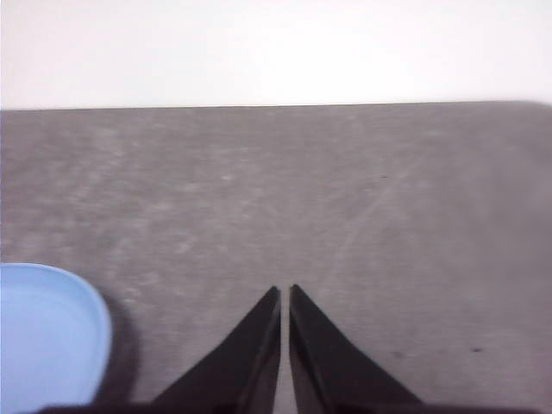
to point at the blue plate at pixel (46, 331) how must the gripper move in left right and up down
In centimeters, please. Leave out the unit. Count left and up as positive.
(16.1, -10.4)
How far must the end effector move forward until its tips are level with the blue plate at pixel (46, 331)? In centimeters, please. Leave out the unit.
11.3
